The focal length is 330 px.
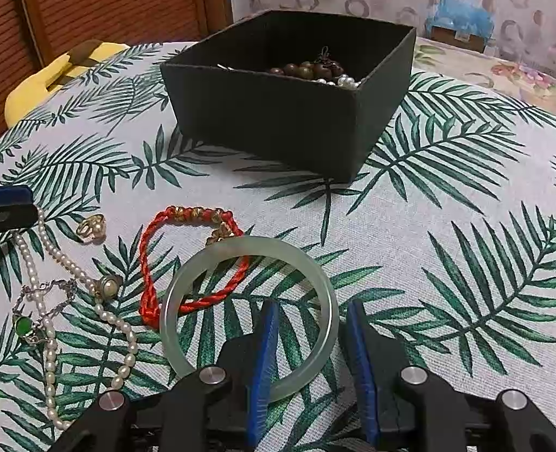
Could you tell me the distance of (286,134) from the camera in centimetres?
17.3

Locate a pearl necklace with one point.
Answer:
(53,255)

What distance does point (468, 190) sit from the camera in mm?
165

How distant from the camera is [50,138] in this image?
0.27 m

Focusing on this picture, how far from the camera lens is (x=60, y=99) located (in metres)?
0.34

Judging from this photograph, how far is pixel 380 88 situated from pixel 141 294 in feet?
0.52

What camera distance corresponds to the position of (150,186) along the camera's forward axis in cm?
19.5

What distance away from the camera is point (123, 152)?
0.23 metres

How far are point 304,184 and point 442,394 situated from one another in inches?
5.24

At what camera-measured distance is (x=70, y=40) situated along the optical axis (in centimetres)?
71.9

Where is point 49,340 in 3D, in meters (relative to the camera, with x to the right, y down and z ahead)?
(-0.115, 0.055, 0.131)

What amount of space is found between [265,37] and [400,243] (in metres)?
0.21

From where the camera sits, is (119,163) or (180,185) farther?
(119,163)

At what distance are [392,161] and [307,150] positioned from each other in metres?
0.05

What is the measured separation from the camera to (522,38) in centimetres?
127.8

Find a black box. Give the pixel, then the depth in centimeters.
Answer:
(292, 91), 14.9 centimeters

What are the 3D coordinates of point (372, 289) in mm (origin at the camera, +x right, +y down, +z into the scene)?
(39, 27, 135)

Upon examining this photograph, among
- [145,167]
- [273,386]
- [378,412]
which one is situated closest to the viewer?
[378,412]

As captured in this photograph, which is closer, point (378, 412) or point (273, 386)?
point (378, 412)
